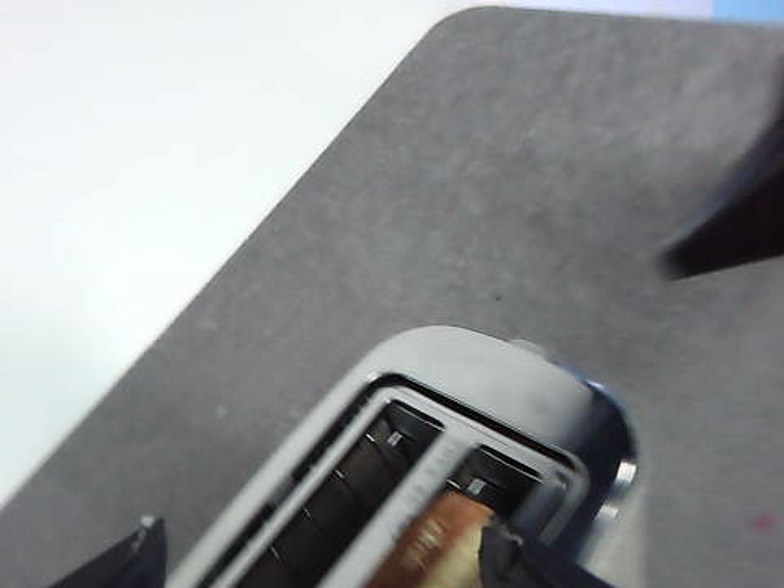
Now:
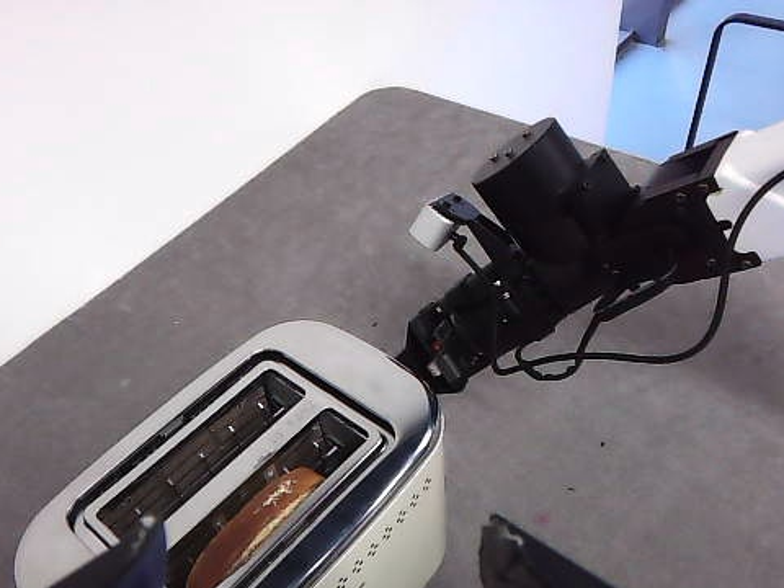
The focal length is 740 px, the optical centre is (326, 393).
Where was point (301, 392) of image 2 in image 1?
[438, 425]
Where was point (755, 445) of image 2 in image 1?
out of view
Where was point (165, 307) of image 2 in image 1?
[253, 317]
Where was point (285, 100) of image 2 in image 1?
[348, 51]
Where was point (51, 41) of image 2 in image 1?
[75, 39]
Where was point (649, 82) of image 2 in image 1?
out of view
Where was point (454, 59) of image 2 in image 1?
out of view
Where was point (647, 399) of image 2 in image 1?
out of view
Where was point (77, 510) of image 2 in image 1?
out of view
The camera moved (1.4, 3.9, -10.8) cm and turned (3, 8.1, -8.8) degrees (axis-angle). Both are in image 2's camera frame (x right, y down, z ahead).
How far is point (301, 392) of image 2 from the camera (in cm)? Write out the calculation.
In image 1: (438, 425)
Lens distortion: small
Corrected for the turn = (438, 425) rotated by (-3, -8.1, 8.8) degrees = (324, 472)
Parallax in y = 472 - 392 = 80 px
Pixels from centre = 472 - 393 = 79 px
Depth = (focal length · move down - pixels from centre · move ahead) / parallax = (740 · 3.9 - 79 · (-10.8)) / 80 = (2886 - (-853.2)) / 80 = 3739.2 / 80 = 46.7 cm
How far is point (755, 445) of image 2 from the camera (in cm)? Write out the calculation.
In image 1: out of view, so can't triangulate
Estimated depth ≈ 59.9 cm
